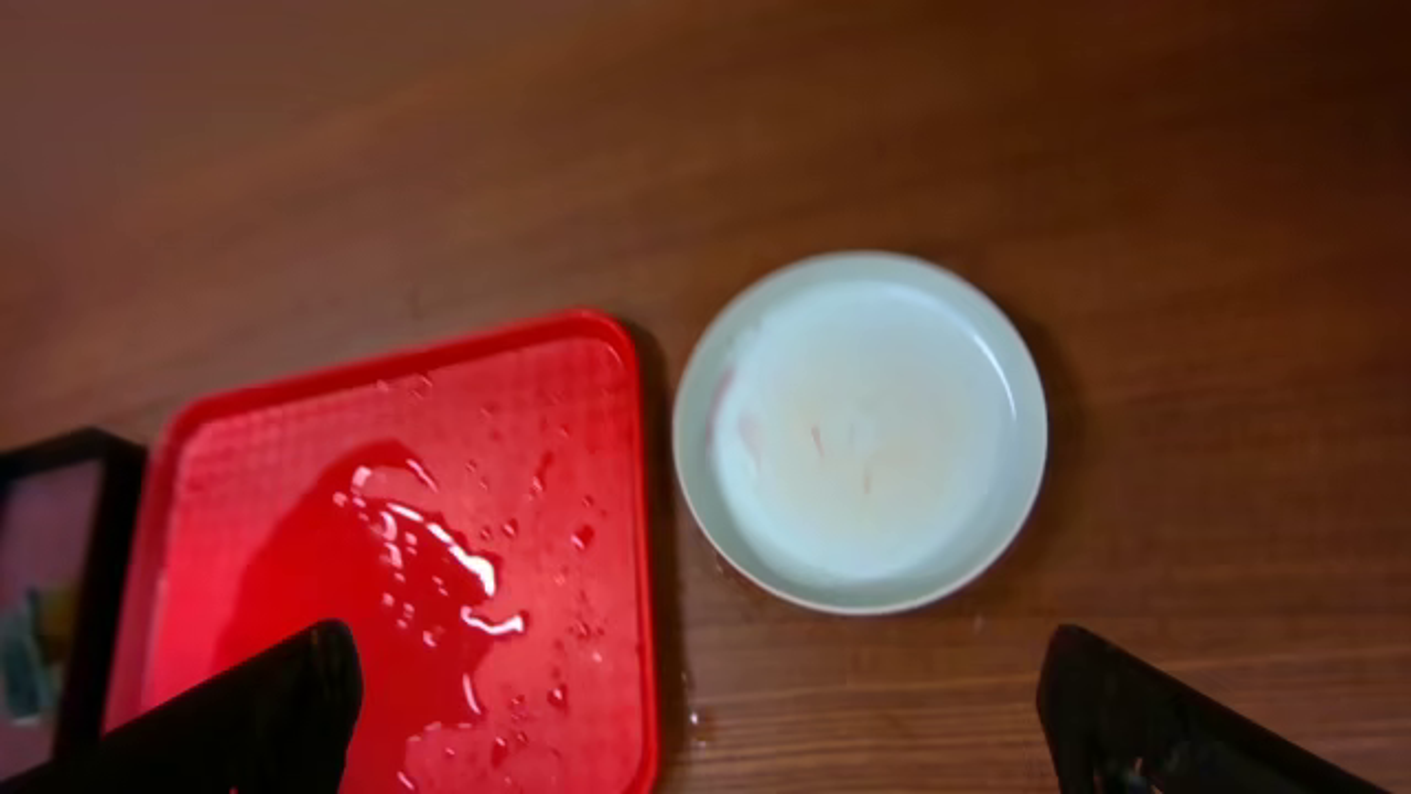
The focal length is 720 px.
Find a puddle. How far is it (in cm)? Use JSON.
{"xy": [422, 541], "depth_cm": 44.9}
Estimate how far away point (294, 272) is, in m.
0.566
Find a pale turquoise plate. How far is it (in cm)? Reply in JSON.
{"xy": [860, 431], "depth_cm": 37.8}
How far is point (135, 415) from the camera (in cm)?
57.7
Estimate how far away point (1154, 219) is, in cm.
37.0
